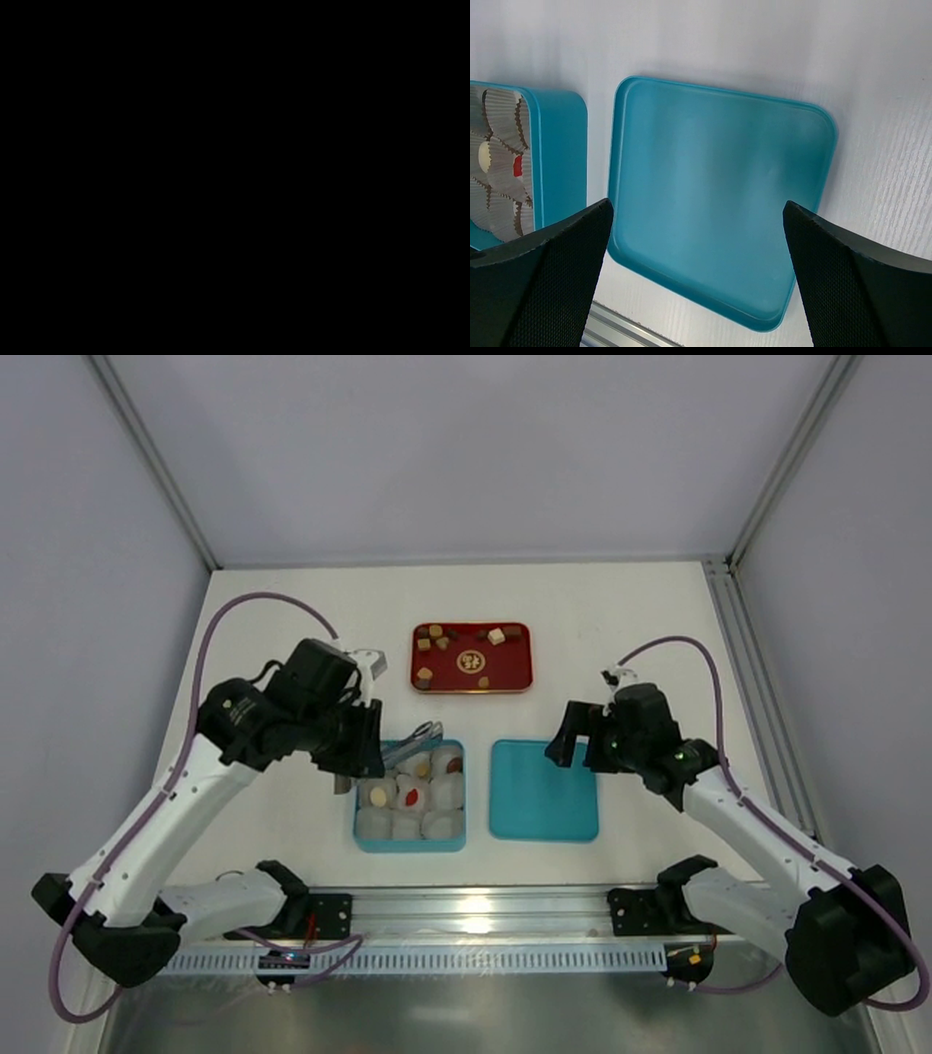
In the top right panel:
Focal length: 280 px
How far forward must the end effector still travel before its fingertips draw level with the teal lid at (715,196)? The approach depth from the fingertips to the teal lid at (715,196) is about 5.5 cm.
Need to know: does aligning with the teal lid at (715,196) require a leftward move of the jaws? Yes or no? No
